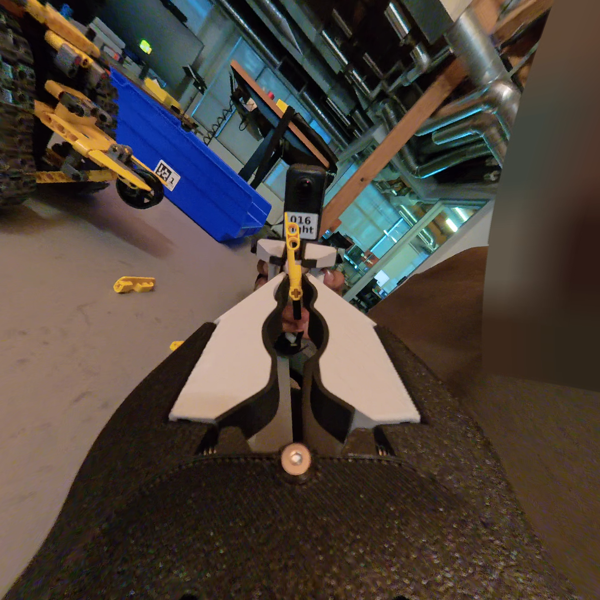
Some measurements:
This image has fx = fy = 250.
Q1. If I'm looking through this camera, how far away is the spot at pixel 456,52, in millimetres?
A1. 2050 mm.

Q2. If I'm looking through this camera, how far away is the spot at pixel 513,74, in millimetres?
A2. 2154 mm.

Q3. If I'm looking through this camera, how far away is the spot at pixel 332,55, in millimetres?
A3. 3688 mm.

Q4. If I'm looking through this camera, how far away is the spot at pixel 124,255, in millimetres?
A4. 235 mm.

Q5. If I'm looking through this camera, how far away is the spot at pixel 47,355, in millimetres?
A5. 128 mm.

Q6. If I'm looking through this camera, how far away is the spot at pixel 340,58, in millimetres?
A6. 3589 mm.

